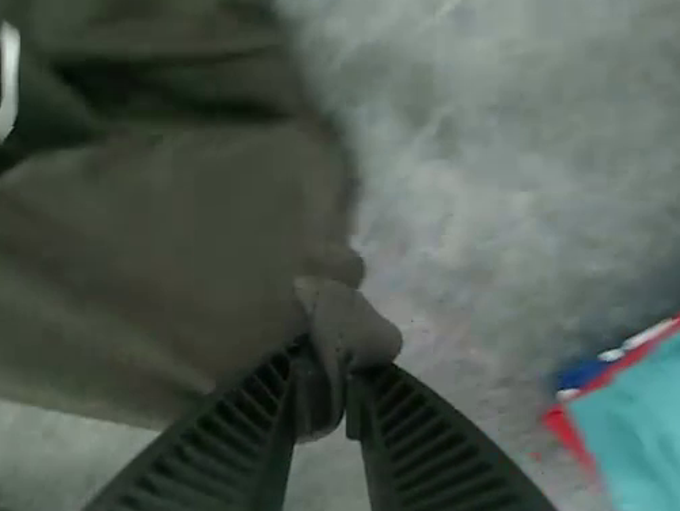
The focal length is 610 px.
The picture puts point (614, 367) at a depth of 21.1 cm.
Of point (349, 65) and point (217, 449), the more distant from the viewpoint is point (349, 65).
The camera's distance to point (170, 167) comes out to 19.9 cm.
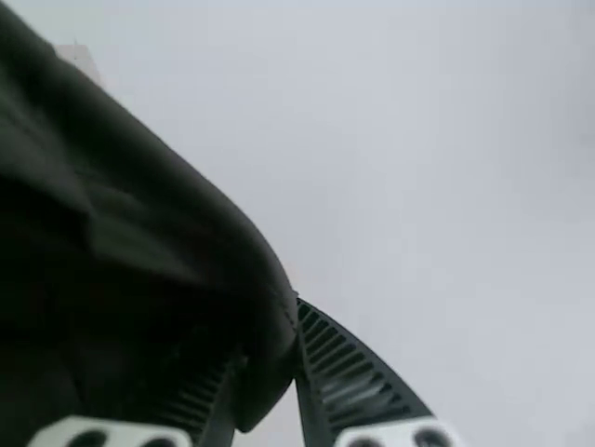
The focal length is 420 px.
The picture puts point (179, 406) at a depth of 8.2 cm.
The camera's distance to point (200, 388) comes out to 8.8 cm.
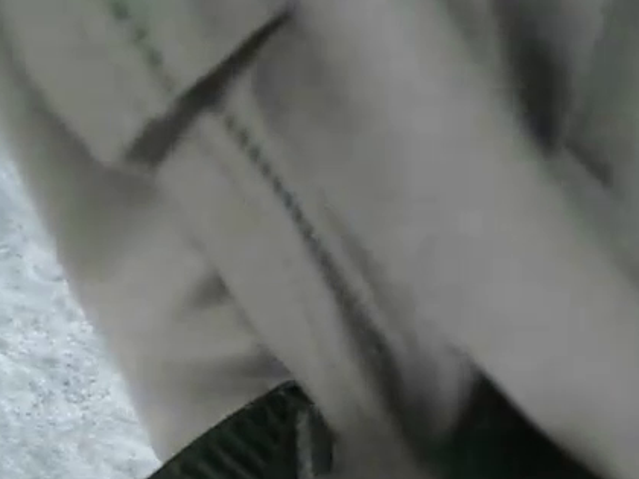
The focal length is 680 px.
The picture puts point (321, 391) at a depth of 12.1 cm.
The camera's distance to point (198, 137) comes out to 11.4 cm.
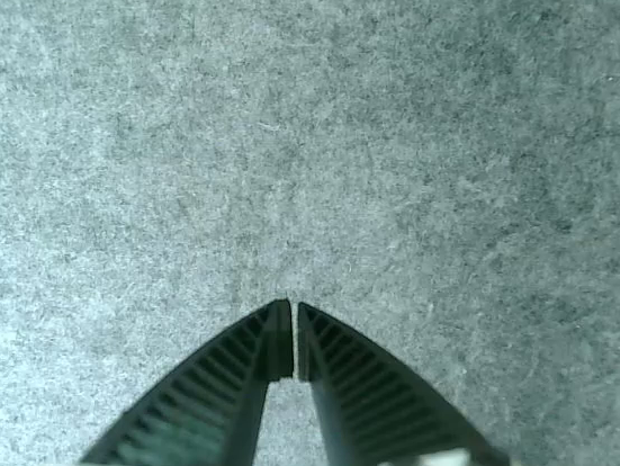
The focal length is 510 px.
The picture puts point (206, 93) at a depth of 21.6 cm.
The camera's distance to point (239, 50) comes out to 21.1 cm.
